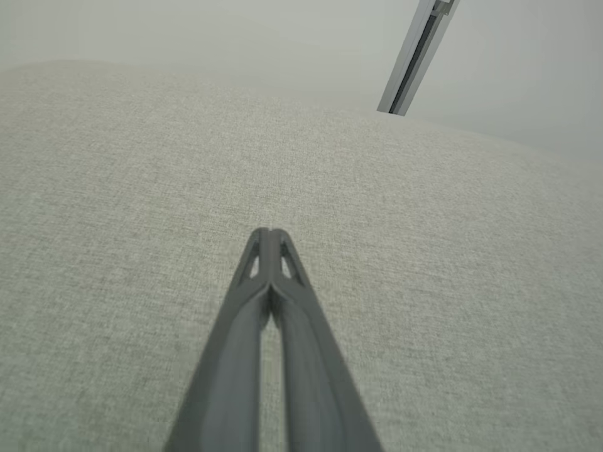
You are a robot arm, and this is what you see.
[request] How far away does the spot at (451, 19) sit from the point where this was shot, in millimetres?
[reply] The spot at (451, 19) sits about 597 millimetres away.
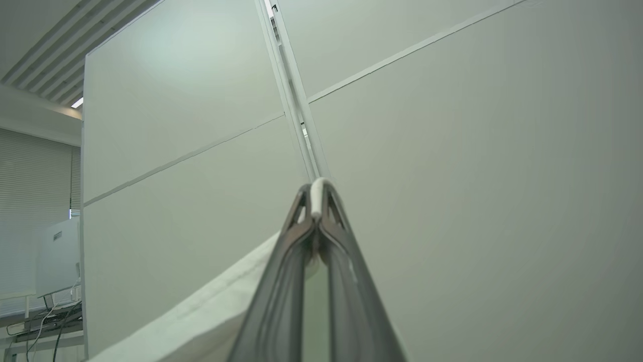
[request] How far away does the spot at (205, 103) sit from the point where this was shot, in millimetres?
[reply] The spot at (205, 103) sits about 754 millimetres away.
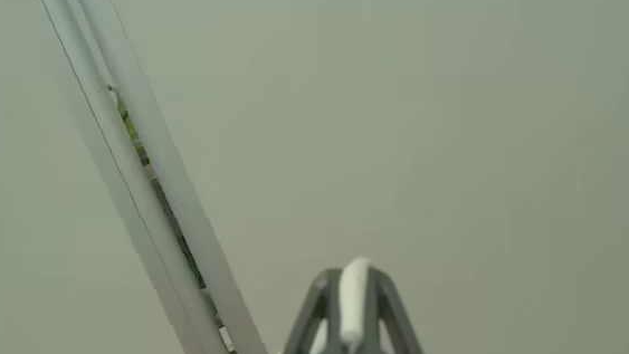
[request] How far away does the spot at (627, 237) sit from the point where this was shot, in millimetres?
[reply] The spot at (627, 237) sits about 449 millimetres away.
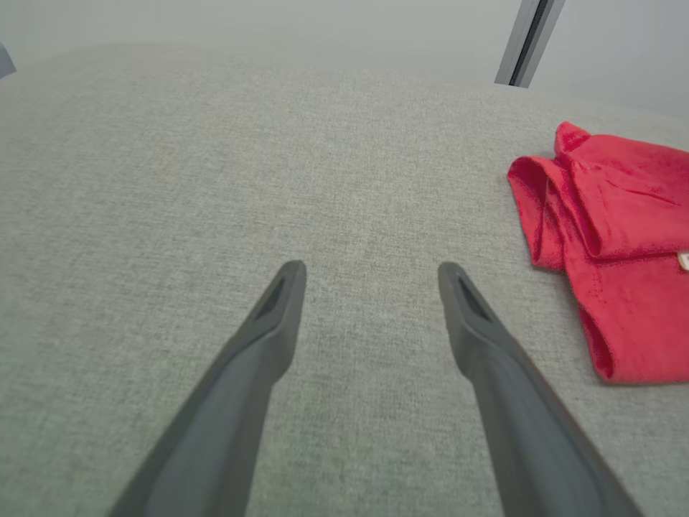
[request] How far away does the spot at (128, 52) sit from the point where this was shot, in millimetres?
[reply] The spot at (128, 52) sits about 354 millimetres away.
